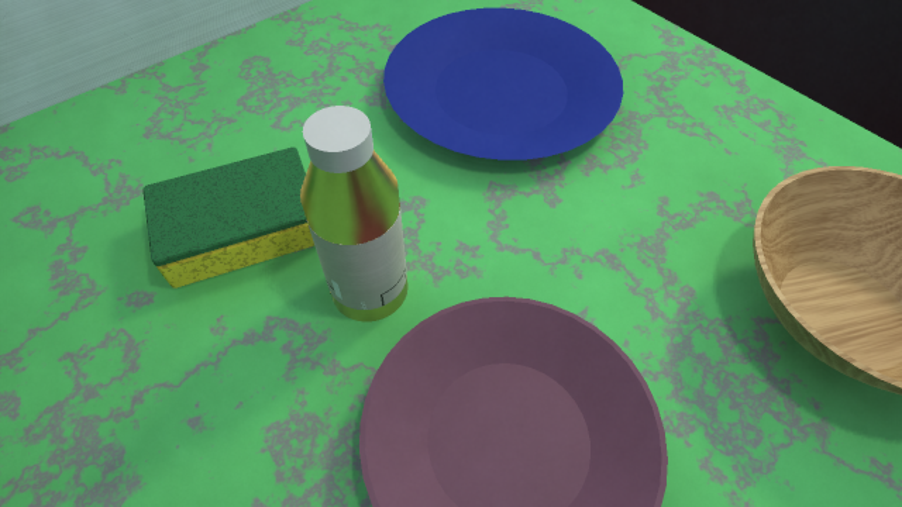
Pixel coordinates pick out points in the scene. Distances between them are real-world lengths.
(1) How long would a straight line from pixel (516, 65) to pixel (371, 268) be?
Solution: 0.27 m.
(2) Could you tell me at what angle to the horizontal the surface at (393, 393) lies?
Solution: 33°.
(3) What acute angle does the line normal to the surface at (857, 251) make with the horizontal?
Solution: 42°.
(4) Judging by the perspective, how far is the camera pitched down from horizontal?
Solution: 55°.
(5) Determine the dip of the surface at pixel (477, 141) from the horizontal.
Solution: 21°.
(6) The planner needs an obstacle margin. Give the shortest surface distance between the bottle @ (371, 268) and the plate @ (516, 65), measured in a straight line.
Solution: 0.09 m.
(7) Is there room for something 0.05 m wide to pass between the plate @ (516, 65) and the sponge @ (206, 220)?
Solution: Yes.
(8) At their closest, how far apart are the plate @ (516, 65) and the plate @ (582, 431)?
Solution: 0.12 m.
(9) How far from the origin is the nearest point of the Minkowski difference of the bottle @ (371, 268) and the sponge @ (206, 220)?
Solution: 0.02 m.
